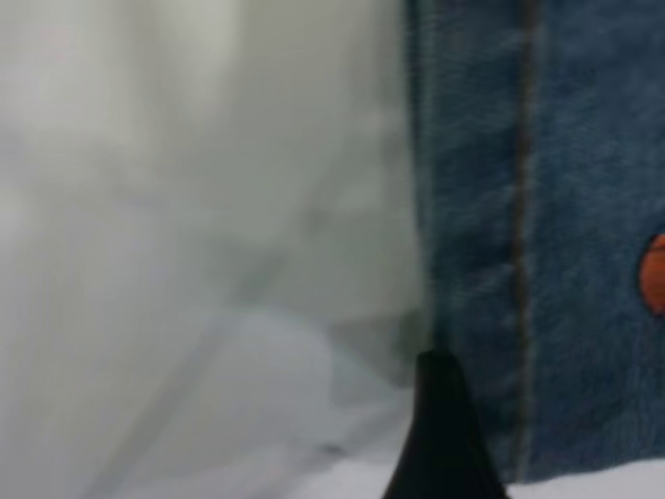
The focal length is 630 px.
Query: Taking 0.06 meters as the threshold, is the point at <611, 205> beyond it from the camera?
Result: yes
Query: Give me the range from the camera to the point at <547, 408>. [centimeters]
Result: about 12.1 centimeters
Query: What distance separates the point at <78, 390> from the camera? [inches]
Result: about 4.6 inches
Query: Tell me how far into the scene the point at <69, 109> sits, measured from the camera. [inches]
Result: about 3.7 inches
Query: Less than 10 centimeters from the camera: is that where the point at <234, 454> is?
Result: no
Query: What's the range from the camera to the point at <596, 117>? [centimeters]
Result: about 10.6 centimeters
